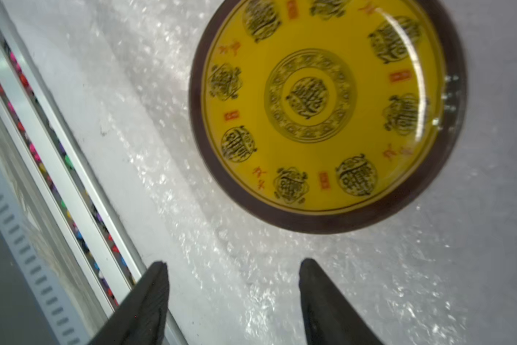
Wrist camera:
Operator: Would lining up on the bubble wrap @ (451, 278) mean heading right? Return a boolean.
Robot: true
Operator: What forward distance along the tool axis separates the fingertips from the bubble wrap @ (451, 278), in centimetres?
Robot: 3.9 cm ahead.
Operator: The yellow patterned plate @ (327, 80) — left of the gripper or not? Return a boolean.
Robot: false
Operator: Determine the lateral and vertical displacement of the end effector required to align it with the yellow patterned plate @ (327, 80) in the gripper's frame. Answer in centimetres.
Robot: Move 6.1 cm right and 4.8 cm up.
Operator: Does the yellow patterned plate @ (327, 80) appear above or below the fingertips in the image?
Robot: The yellow patterned plate @ (327, 80) appears above the fingertips in the image.
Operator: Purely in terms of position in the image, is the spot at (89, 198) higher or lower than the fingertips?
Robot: The spot at (89, 198) is higher in the image.
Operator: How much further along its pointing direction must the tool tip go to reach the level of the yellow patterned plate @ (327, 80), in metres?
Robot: 0.092 m forward.
